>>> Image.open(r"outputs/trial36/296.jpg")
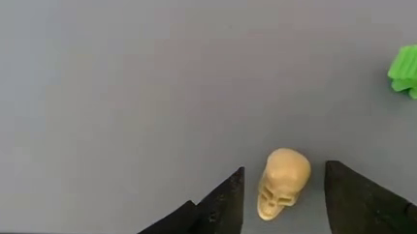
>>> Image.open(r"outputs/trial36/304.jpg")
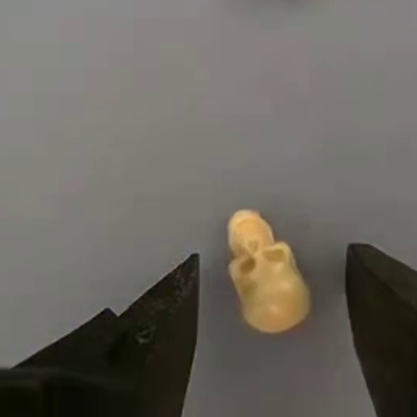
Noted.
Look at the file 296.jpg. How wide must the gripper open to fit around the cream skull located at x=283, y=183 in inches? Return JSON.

{"result_in": 0.5}

